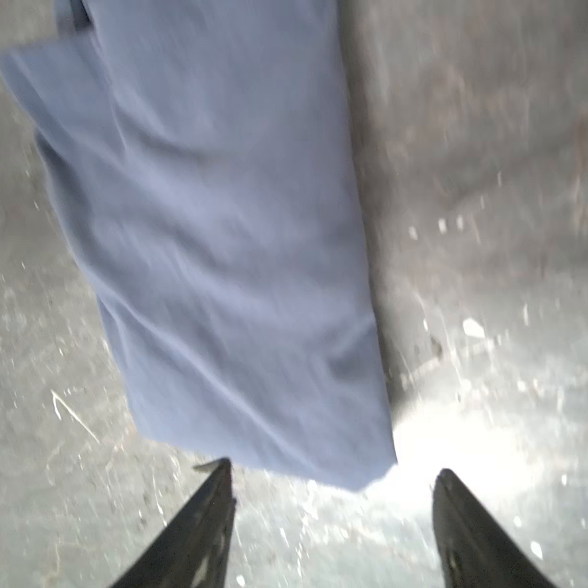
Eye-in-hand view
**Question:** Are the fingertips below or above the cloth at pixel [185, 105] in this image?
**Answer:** below

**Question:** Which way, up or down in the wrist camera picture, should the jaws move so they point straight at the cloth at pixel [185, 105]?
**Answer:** up

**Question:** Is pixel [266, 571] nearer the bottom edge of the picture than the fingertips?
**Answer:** yes

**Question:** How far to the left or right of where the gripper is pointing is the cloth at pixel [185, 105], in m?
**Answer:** 0.069 m to the left

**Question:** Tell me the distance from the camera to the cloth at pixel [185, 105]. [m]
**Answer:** 0.159 m

